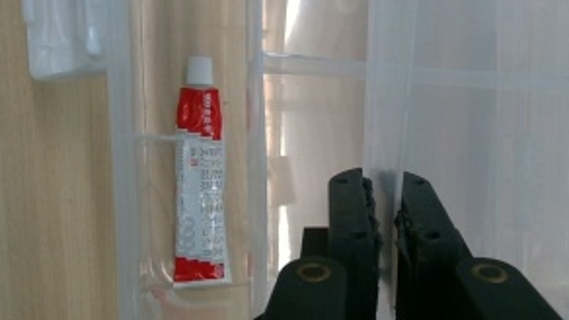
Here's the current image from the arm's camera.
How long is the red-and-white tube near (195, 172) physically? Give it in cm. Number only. 11.7
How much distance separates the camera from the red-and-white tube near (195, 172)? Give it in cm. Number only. 21.7
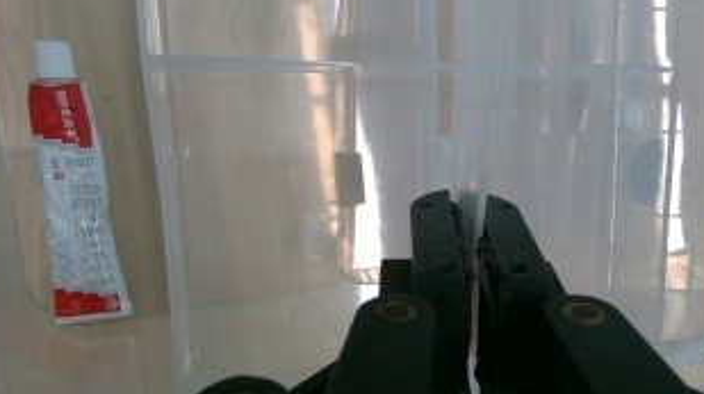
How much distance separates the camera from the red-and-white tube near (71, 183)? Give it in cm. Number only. 20.5
